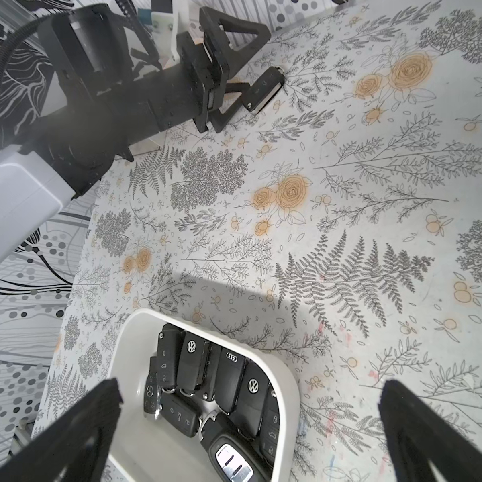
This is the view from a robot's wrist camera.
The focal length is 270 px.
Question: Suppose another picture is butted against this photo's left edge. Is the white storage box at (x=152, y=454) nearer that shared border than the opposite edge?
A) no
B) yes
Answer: B) yes

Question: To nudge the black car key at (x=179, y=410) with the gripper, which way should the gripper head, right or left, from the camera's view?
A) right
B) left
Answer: B) left

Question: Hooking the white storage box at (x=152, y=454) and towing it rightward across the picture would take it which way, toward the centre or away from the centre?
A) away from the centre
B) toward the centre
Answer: B) toward the centre

